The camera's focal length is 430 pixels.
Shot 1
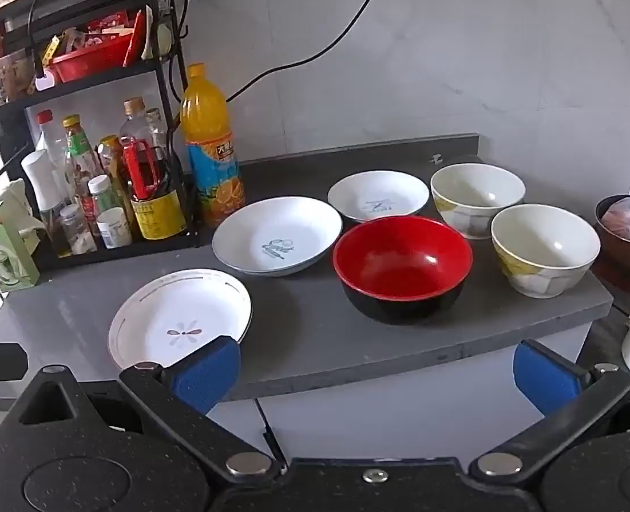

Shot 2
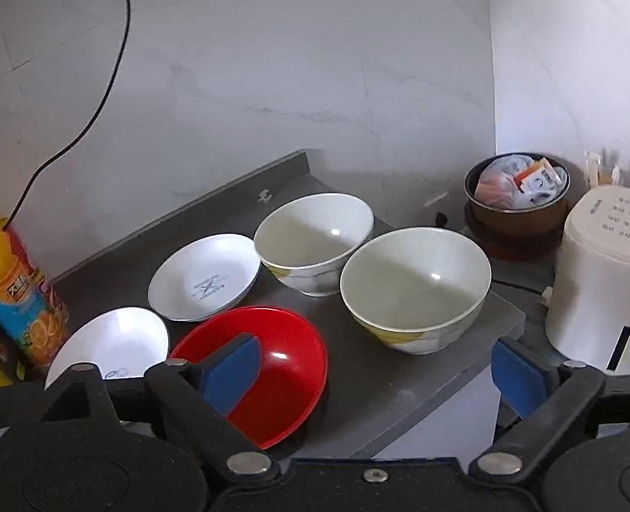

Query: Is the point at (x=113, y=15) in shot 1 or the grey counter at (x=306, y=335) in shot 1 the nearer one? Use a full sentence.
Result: Of the two, the point at (x=113, y=15) in shot 1 and the grey counter at (x=306, y=335) in shot 1, the one nearest the camera is the grey counter at (x=306, y=335) in shot 1.
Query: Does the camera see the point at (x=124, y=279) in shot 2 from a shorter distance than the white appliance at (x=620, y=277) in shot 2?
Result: no
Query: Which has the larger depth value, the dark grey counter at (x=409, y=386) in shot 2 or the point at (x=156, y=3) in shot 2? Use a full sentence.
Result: Between the point at (x=156, y=3) in shot 2 and the dark grey counter at (x=409, y=386) in shot 2, the one that lies farther from the camera is the point at (x=156, y=3) in shot 2.
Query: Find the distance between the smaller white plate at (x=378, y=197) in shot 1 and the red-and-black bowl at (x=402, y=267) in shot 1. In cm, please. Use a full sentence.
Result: Measured point to point, the smaller white plate at (x=378, y=197) in shot 1 and the red-and-black bowl at (x=402, y=267) in shot 1 are 20.9 centimeters apart.
